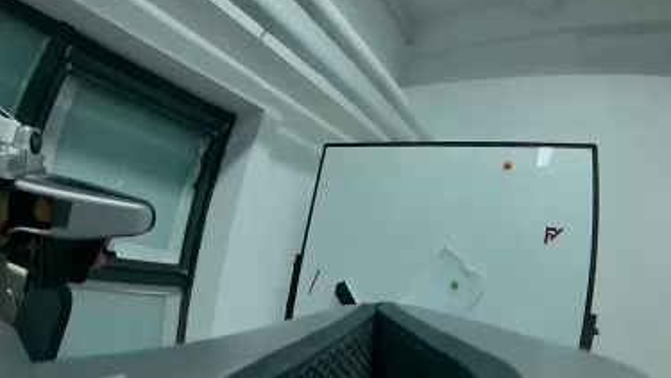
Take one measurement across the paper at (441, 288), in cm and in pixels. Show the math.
Actual span ≈ 21.9 cm
Edges: (420, 272), (469, 309)
Span in pixels = sqrt((469 - 420)^2 + (309 - 272)^2) = 61 px
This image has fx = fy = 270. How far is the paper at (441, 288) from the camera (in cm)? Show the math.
Depth = focal length * actual span / span in pixels = 270 * 21.9 / 61 = 96.9 cm
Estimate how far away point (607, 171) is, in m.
1.357
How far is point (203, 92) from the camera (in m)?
1.094
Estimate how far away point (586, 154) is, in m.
0.819
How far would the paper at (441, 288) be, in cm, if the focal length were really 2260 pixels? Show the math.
Depth = focal length * actual span / span in pixels = 2260 * 21.9 / 61 = 811.4 cm
